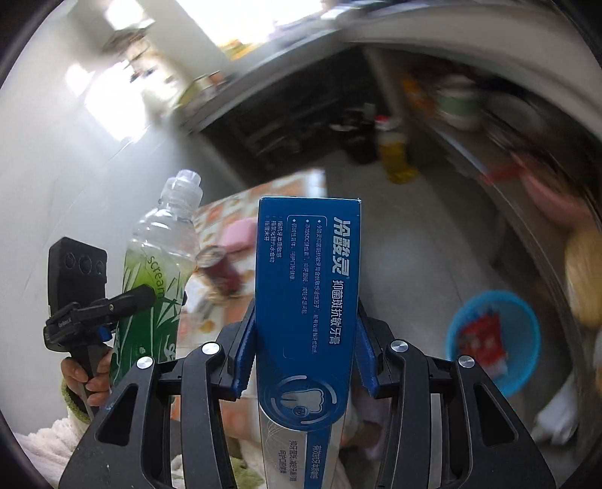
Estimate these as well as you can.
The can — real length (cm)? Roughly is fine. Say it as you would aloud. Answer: Eleven centimetres.
